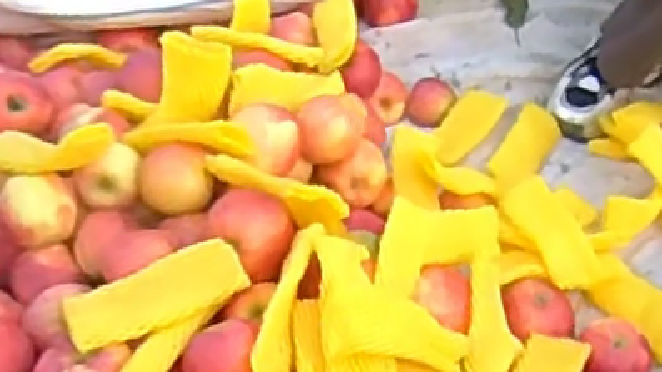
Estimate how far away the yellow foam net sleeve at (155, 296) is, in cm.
93.7
